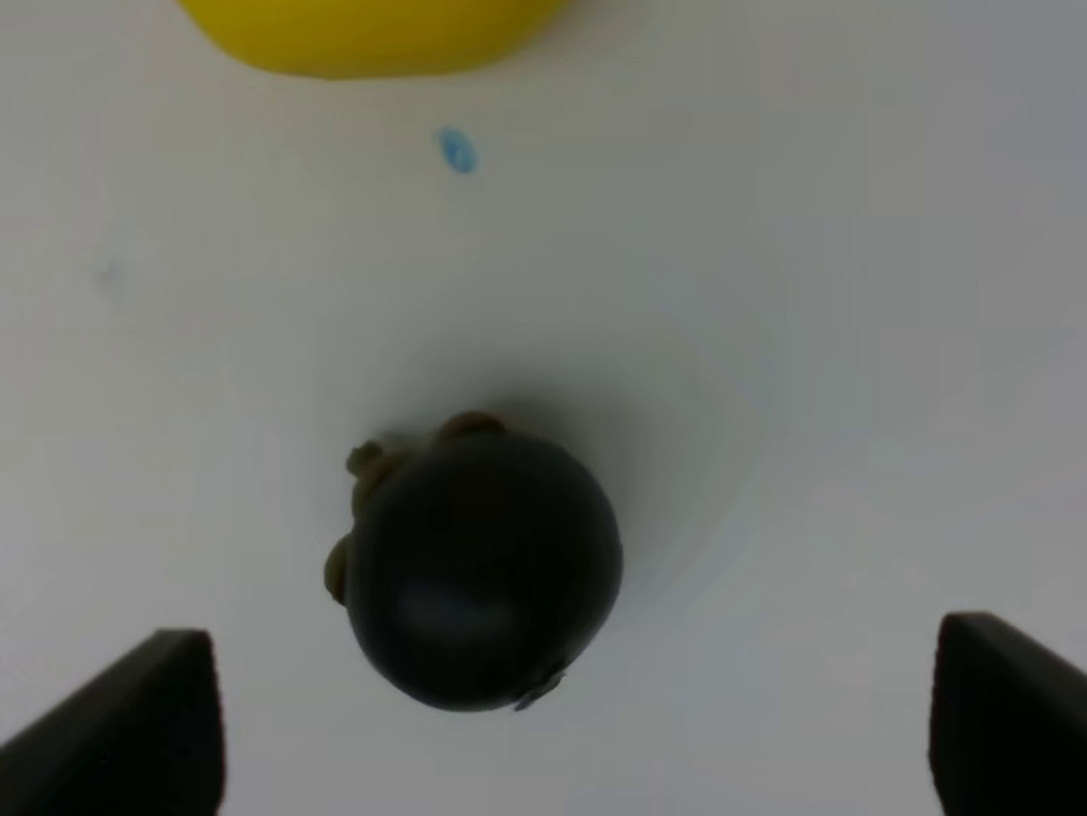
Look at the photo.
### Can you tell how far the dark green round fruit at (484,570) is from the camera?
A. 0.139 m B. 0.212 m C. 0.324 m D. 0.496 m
B

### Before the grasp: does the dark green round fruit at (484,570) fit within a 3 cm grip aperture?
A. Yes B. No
B

